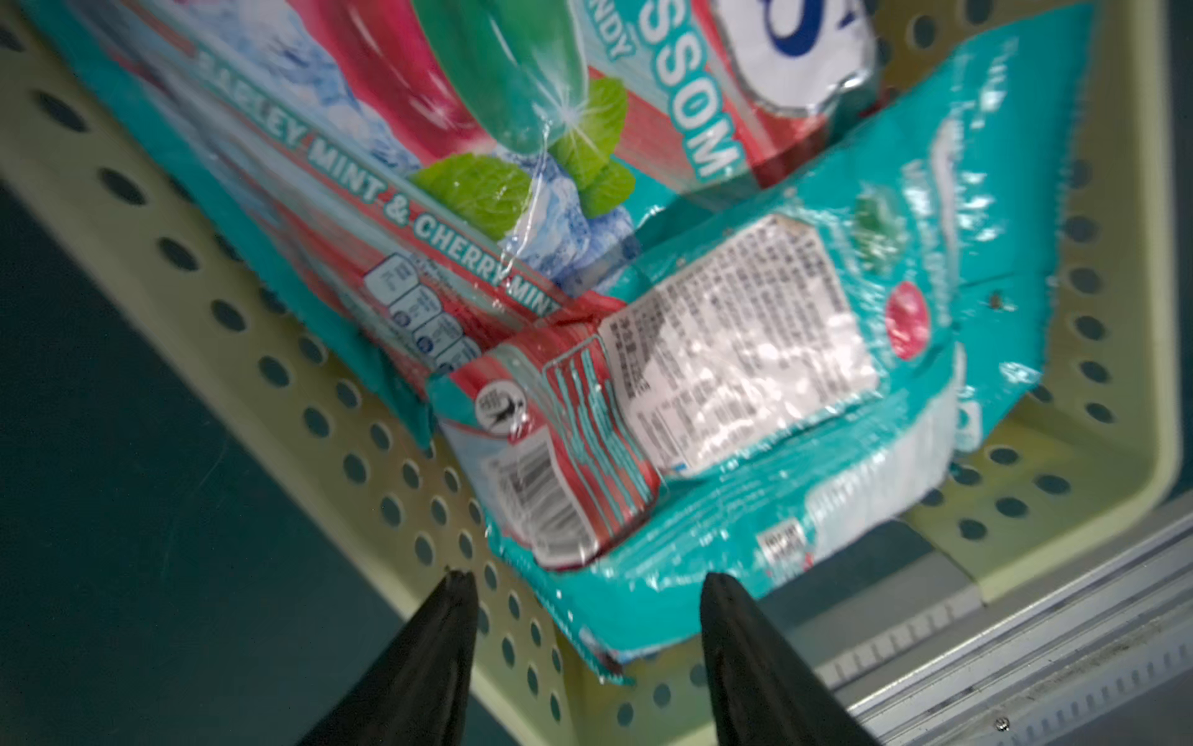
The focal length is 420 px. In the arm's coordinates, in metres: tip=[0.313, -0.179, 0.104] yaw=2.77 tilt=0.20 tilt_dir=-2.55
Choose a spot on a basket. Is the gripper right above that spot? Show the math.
Basket: pixel (1075, 467)
Spot straight below the gripper: (583, 547)
Error right in the picture ≈ 0.161 m
Error up in the picture ≈ 0.005 m
Picture right, in the arm's axes = (cos(yaw), sin(yaw)) = (cos(2.77), sin(2.77)) = (-0.932, 0.363)
Picture up, in the arm's axes = (-sin(yaw), cos(yaw)) = (-0.363, -0.932)
Move = error right × picture right + error up × picture up = 0.161 × (-0.932, 0.363) + 0.005 × (-0.363, -0.932) = (-0.152, 0.054) m
Goal = tip + move = (0.313, -0.179) + (-0.152, 0.054) = (0.161, -0.125) m
Distance to move = √((-0.152)² + 0.054²) = 0.161 m
Lined up (within 0.02 m)? 0.161 ≥ 0.02, so no
